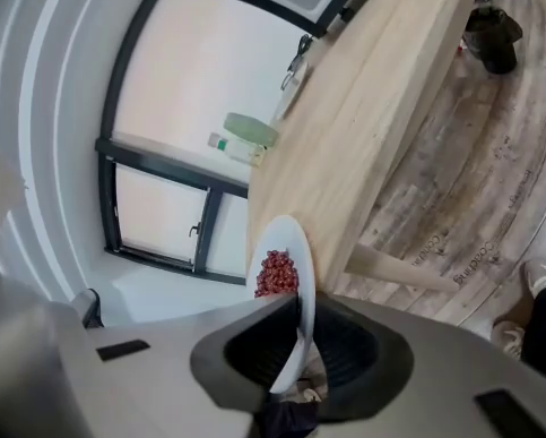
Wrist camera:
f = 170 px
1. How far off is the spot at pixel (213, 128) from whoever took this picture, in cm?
Roughly 95 centimetres
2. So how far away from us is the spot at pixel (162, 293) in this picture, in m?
Roughly 1.24 metres
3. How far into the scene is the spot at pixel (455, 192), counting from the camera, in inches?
Roughly 18 inches
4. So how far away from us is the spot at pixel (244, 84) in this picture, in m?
Roughly 0.81 metres
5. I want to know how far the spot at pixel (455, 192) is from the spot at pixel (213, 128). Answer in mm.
Roughly 1298 millimetres
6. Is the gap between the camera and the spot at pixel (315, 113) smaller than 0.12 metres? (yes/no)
No
